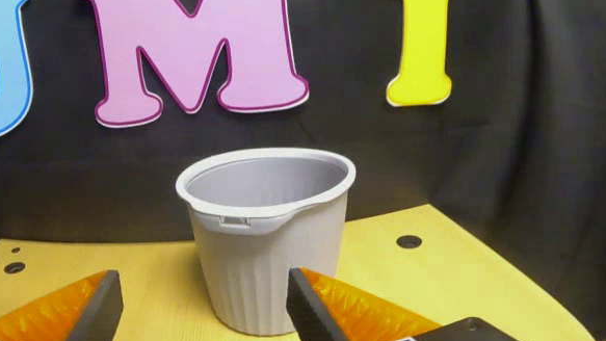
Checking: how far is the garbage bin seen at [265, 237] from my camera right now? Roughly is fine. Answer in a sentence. The garbage bin seen at [265, 237] sits about 304 millimetres away.
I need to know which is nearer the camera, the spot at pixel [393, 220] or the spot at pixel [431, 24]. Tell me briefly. The spot at pixel [431, 24].
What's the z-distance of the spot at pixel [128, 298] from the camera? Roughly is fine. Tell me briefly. Approximately 457 millimetres.
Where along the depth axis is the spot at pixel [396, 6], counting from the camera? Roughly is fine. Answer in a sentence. I'd say 486 millimetres.
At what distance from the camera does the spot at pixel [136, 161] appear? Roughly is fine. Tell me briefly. Depth: 485 millimetres.
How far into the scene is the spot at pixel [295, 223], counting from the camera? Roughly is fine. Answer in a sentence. The camera is 306 millimetres from the spot at pixel [295, 223].
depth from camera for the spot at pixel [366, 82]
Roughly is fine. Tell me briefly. 527 millimetres or so.
